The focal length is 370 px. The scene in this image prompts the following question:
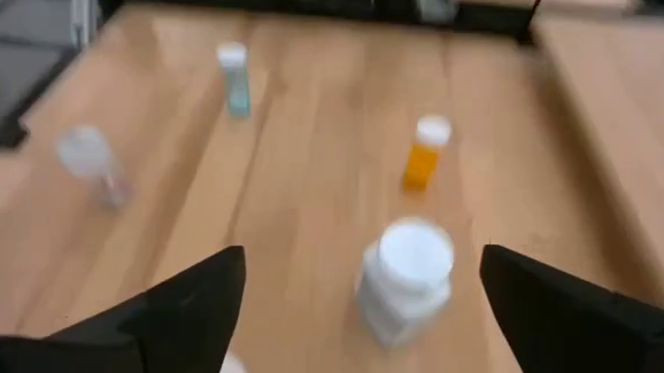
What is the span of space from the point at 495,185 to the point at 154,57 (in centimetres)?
39.2

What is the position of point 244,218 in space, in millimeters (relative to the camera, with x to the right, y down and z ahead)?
(-70, 26, 295)

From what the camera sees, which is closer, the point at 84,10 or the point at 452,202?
the point at 452,202

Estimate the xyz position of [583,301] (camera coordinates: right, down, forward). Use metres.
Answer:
(0.047, 0.022, 0.069)

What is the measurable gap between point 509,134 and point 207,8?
413mm

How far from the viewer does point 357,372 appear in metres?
0.228

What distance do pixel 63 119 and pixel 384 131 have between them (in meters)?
0.312

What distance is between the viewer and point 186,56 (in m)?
0.429

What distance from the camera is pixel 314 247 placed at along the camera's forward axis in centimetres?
28.3

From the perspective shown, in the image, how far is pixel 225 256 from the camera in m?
0.094

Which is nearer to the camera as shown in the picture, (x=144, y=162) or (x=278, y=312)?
(x=278, y=312)

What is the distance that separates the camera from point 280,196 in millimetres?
311

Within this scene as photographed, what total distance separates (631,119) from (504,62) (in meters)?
0.166

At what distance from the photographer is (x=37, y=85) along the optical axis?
0.384 meters

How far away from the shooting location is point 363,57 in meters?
0.447

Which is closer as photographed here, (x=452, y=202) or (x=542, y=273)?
(x=542, y=273)

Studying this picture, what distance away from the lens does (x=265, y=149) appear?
0.343m

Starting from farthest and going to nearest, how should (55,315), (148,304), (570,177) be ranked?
(570,177) → (55,315) → (148,304)

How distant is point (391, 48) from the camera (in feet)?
1.517

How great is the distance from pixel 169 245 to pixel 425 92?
0.301m

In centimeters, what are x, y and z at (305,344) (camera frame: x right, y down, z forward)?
(-1.8, 10.2, 23.6)

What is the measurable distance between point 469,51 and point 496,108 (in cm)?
11.0

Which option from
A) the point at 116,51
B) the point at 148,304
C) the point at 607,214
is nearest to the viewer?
the point at 148,304
